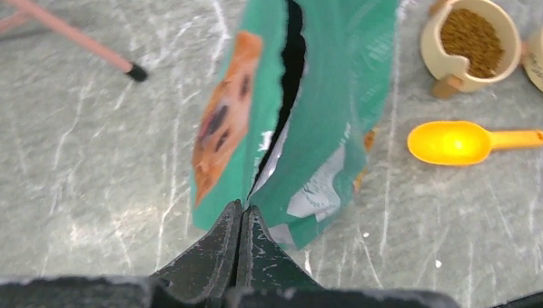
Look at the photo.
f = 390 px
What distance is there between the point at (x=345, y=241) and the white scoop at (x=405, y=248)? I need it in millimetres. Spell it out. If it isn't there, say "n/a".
n/a

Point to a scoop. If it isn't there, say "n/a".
(x=459, y=143)

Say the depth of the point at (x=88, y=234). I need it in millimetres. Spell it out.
Four hundred fifty-nine millimetres

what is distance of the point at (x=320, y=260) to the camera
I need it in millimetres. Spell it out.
Four hundred ninety-seven millimetres

